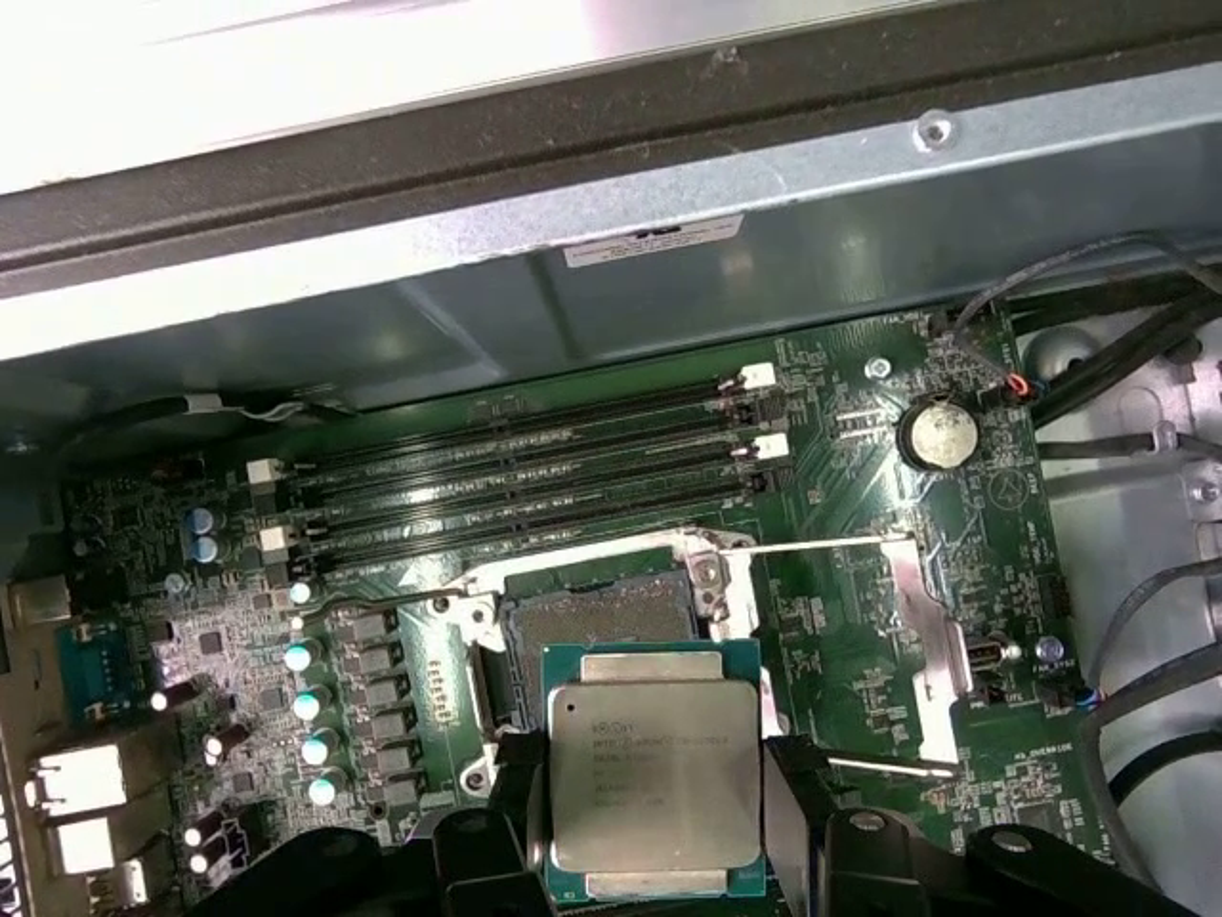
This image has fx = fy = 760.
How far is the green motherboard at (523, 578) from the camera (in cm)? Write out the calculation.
True size ~ 29.7 cm
Endpoints: (72, 573), (1063, 585)
Size in pixels = sqrt((1063 - 72)**2 + (585 - 573)**2) = 991 px
Depth = focal length * true size / size in pixels = 760 * 29.7 / 991 = 22.8 cm
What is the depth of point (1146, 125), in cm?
8.5
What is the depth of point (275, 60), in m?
0.261
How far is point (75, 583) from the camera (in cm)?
21.8
